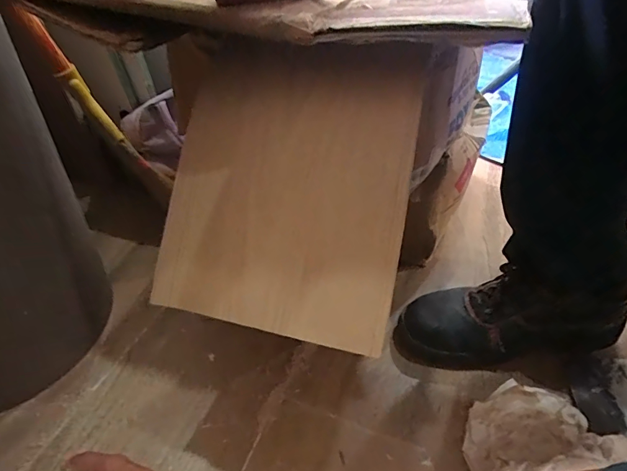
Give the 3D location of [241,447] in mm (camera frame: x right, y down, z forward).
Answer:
(-75, 222, 435)

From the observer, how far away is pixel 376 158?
1.020 ft

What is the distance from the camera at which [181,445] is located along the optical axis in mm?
435

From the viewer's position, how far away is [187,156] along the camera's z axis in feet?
1.173

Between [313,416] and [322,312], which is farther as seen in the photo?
[313,416]

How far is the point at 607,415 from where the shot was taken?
18.03 inches

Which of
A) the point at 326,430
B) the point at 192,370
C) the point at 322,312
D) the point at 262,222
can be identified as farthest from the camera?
the point at 192,370

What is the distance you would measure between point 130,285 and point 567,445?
1.853 feet

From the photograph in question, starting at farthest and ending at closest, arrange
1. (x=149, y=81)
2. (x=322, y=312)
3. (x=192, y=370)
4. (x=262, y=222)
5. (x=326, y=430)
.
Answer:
1. (x=149, y=81)
2. (x=192, y=370)
3. (x=326, y=430)
4. (x=262, y=222)
5. (x=322, y=312)

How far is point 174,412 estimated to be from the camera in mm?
459

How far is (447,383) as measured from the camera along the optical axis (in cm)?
49.7

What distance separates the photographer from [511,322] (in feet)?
1.586

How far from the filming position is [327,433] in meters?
0.450

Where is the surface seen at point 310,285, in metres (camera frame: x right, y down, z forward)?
(-0.003, 0.038, 0.312)

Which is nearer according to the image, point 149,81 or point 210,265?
point 210,265

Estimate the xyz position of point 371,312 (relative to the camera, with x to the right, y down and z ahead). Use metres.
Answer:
(0.040, 0.053, 0.288)

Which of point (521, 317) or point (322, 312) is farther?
point (521, 317)

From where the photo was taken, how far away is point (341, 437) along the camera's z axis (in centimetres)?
44.7

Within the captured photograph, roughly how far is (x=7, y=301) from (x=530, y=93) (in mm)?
646

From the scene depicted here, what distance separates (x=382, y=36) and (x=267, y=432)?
1.301ft

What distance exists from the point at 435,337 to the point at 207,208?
1.036 ft

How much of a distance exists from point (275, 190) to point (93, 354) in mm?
348

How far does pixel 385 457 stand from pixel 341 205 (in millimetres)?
284
